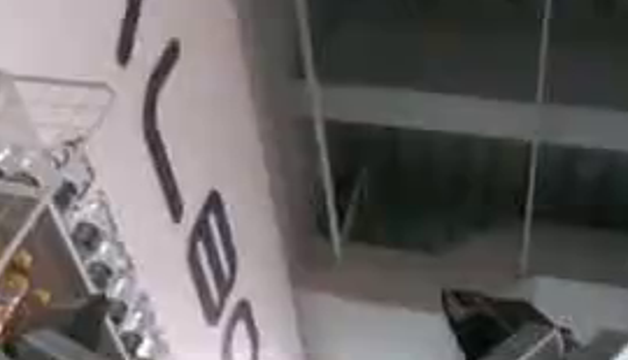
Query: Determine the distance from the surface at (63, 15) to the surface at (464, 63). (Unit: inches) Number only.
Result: 24.5
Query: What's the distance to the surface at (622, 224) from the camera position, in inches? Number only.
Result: 44.3
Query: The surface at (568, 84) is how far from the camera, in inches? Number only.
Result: 37.0
